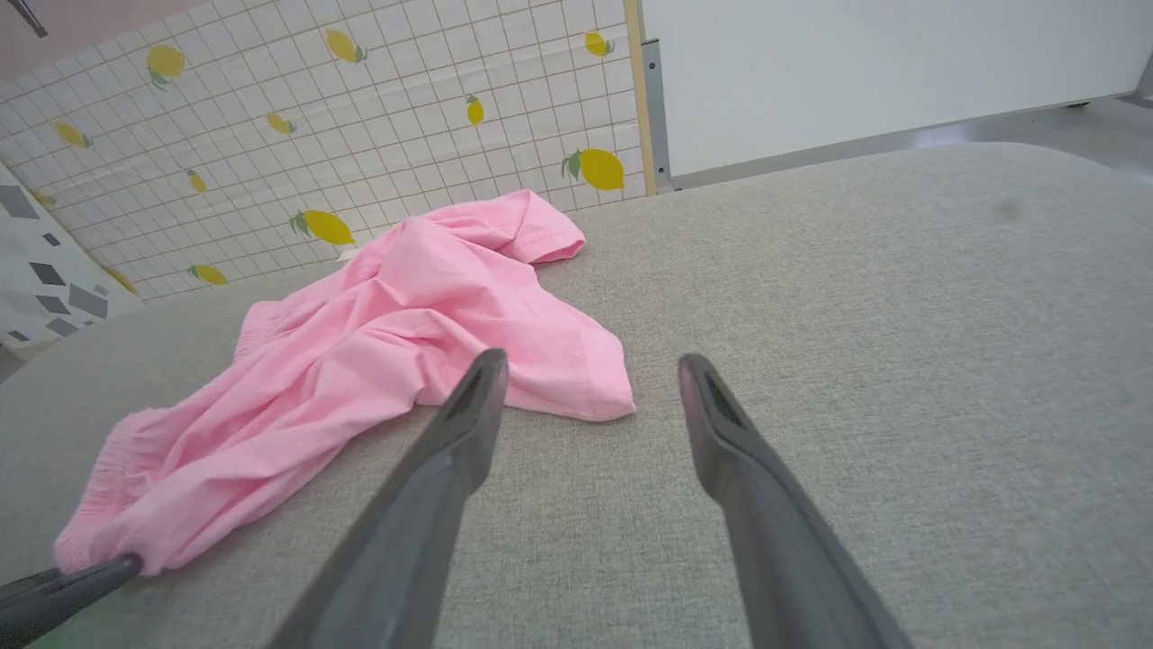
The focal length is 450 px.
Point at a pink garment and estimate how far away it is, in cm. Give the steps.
Location: (358, 350)
Opposite edges: (97, 460), (561, 302)
Size in the image = sqrt((561 - 97)^2 + (460 - 302)^2) = 490 px
Real size: about 24.4 cm
Depth = focal length * real size / size in the image = 450 * 24.4 / 490 = 22.4 cm
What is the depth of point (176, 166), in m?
0.842
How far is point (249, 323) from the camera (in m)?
0.277
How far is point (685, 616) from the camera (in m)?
0.146
